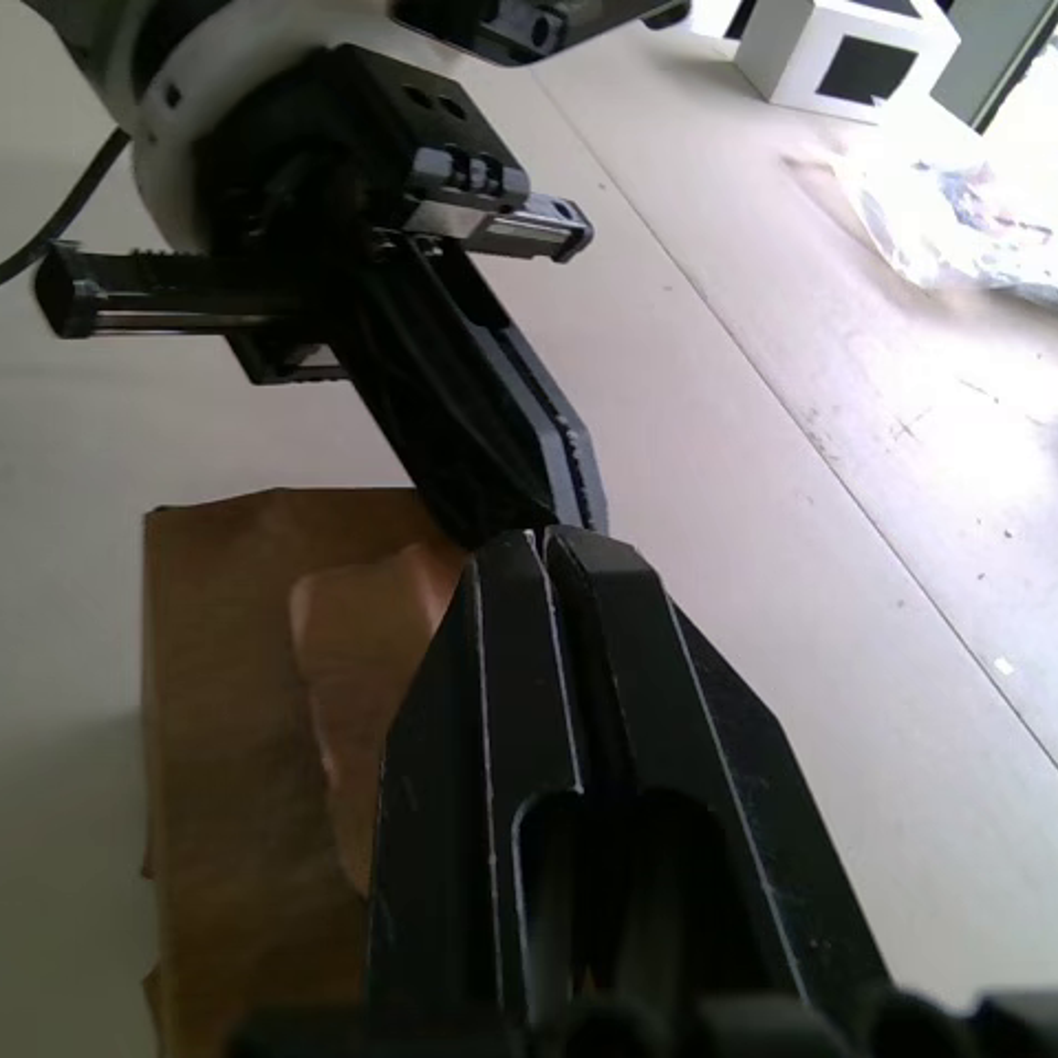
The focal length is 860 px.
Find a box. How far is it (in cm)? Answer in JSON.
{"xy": [825, 56], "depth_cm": 49.6}
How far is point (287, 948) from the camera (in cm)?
9.5
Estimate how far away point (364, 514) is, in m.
0.131
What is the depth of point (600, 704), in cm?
6.6
